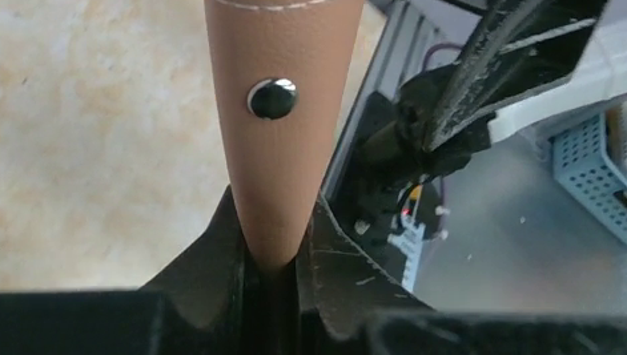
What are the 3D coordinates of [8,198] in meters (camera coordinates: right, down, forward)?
(-0.208, 0.015, 0.381)

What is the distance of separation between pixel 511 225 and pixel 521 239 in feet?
0.070

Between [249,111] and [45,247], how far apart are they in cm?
35.8

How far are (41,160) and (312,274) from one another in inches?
14.75

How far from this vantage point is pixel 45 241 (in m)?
0.386

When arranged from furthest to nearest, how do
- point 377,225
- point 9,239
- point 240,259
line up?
point 377,225 → point 9,239 → point 240,259

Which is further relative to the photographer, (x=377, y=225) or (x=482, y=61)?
(x=377, y=225)

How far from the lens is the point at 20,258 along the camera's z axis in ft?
1.223

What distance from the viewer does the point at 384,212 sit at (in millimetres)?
592

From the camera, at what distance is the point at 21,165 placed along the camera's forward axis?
394mm

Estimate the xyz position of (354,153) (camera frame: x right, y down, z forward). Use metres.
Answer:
(0.042, -0.026, 0.605)

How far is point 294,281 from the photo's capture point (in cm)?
10.1

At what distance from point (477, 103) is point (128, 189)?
32.2cm

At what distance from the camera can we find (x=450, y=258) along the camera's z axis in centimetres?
64.5

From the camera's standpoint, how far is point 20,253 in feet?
1.225

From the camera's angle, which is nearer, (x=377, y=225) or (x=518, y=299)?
(x=377, y=225)

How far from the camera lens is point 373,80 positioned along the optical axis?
2.273ft

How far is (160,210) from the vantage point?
17.72 inches

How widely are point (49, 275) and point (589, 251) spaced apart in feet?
2.361

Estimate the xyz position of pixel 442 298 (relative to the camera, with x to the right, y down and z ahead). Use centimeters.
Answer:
(1.7, 1.6, 7.8)

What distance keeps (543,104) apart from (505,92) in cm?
32.3

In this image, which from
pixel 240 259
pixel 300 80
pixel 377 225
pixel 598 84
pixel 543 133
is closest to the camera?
pixel 300 80
